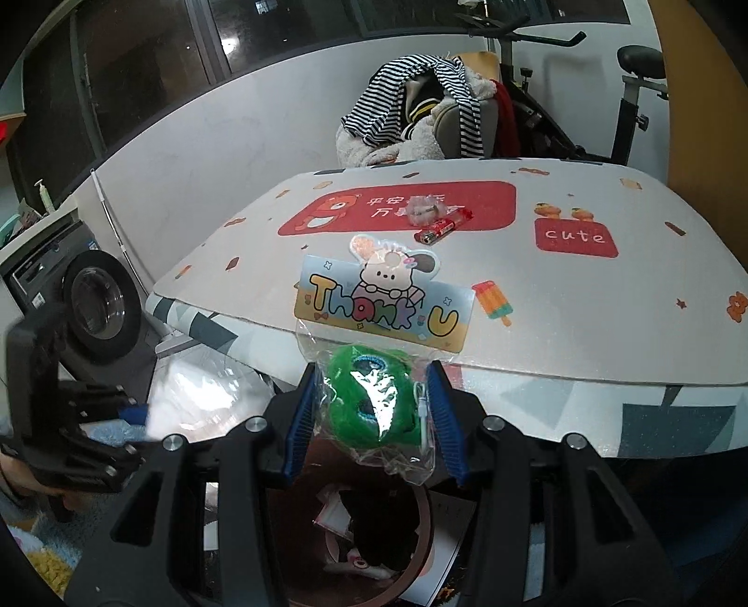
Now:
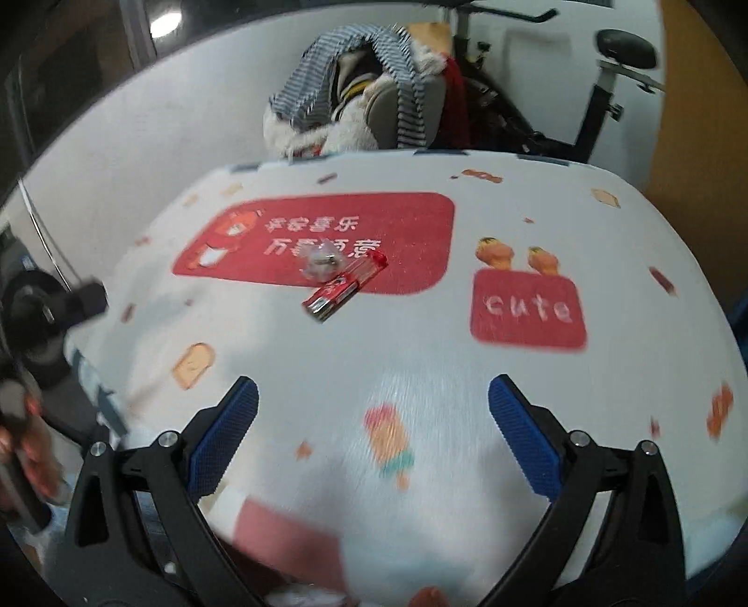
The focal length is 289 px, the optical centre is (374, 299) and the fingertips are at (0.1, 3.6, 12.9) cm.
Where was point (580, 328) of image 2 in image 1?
[612, 246]
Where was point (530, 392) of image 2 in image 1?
[583, 276]
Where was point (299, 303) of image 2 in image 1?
[411, 236]
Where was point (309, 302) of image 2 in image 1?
[419, 234]
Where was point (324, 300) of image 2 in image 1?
[431, 231]
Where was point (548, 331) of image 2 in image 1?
[590, 247]
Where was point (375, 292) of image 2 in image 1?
[466, 230]
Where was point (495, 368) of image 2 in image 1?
[557, 264]
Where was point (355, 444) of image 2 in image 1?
[468, 302]
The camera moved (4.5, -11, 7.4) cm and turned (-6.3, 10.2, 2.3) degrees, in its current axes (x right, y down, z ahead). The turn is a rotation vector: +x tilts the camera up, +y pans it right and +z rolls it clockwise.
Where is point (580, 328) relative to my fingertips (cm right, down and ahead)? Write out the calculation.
In image 1: (612, 246)
Lens distortion: too large to triangulate
Estimated depth ≈ 17.7 cm
Right of the camera ≈ 15.7 cm
Down from the camera ≈ 2.2 cm
From the fingertips = (right, down, depth) - fingertips = (15.7, 2.2, 17.7) - (0.1, 3.6, 12.9) = (15.6, -1.4, 4.8) cm
Between the fingers? no
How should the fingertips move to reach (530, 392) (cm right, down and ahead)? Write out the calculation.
In image 1: (583, 276)
Lens distortion: too large to triangulate
Estimated depth ≈ 15.6 cm
Right of the camera ≈ 9.9 cm
Down from the camera ≈ 5.9 cm
From the fingertips = (right, down, depth) - fingertips = (9.9, 5.9, 15.6) - (0.1, 3.6, 12.9) = (9.8, 2.3, 2.7) cm
Between the fingers? no
